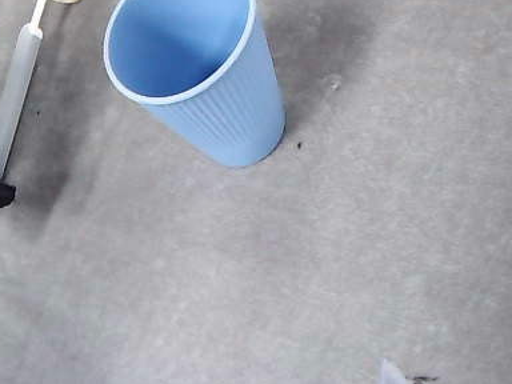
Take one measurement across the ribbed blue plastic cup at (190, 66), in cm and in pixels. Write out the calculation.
Actual size ≈ 7.8 cm
Opposite edges: (116, 86), (267, 47)
Size in pixels = sqrt((267 - 116)^2 + (86 - 47)^2) = 156 px
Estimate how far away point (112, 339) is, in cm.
39.3
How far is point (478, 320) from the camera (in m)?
0.31
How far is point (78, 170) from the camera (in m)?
0.44
